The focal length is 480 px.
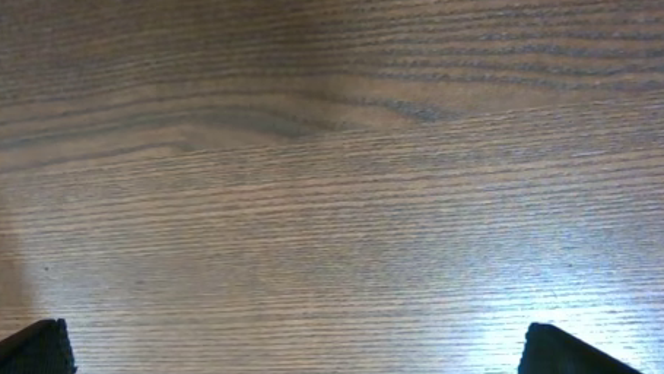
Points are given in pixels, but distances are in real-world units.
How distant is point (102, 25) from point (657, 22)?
0.202 metres

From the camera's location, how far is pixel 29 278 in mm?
202

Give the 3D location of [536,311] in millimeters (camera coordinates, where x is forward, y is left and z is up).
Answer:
(188, -77, -47)

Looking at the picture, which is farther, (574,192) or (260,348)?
(260,348)

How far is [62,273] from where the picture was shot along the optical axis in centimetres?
20.0

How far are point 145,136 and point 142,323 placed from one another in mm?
82

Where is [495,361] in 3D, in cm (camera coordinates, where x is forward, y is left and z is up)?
(19.3, -6.4, -6.8)

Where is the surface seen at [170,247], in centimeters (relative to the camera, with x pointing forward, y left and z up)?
(19.5, 6.8, -2.5)

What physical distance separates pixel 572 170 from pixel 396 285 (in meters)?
0.077

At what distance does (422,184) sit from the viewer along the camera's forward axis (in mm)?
182

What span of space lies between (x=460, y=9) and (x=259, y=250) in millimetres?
118

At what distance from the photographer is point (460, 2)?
16.9 centimetres

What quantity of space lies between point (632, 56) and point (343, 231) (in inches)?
4.65

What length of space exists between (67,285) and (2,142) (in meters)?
0.068

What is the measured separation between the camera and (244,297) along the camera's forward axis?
196mm

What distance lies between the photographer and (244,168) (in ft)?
0.611

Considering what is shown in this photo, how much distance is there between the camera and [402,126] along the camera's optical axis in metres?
0.179

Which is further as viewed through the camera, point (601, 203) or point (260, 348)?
point (260, 348)

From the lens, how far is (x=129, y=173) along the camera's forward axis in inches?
7.48

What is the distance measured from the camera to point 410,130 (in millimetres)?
179
